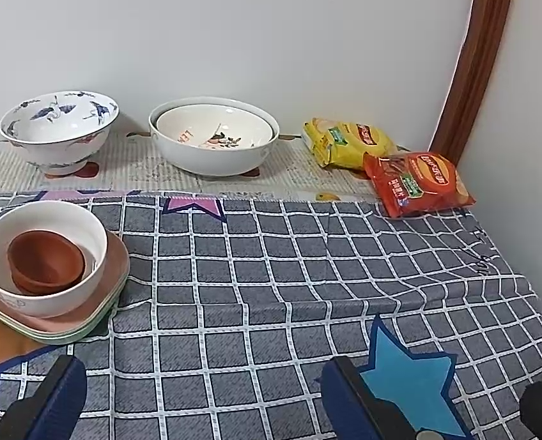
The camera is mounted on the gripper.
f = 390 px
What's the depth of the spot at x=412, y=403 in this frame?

Looks like 33.9cm.

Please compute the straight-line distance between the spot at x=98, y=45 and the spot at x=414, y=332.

Straight line: 61.0cm.

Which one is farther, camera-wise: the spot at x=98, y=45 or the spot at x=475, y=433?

The farther one is the spot at x=98, y=45.

